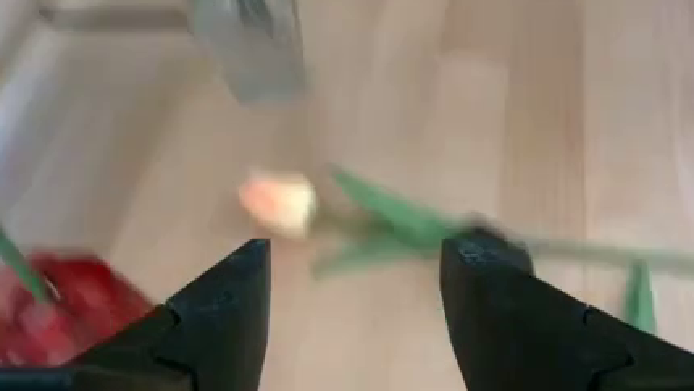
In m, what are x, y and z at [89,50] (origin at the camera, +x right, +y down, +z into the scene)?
(-0.231, -0.129, 0.441)

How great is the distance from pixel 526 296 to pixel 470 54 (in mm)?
332

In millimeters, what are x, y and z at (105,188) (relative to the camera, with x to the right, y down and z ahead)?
(-175, -5, 362)

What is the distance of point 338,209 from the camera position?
33.2 centimetres

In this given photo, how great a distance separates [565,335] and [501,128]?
0.972 ft

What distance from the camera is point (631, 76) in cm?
35.8

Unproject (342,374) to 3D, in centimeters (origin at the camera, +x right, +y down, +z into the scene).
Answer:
(-0.3, 9.4, 28.2)

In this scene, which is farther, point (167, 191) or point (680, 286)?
point (167, 191)

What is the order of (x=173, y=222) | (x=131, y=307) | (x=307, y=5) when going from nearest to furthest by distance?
(x=131, y=307) → (x=173, y=222) → (x=307, y=5)

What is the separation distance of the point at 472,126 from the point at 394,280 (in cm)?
11.9

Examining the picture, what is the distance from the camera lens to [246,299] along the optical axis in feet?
0.261

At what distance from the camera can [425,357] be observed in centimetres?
28.2

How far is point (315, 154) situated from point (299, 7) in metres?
0.153

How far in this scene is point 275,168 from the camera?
353mm

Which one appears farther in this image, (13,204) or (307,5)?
(307,5)

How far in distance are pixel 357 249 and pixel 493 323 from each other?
233mm

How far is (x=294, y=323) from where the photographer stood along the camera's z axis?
29.8 cm

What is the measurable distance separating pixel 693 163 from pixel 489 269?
0.292 meters

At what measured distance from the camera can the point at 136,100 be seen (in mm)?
402

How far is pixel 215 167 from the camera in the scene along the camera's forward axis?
1.182ft

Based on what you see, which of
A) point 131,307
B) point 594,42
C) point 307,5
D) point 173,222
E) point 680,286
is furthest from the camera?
point 307,5

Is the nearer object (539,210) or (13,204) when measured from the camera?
(539,210)

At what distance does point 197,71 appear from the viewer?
41.1 cm
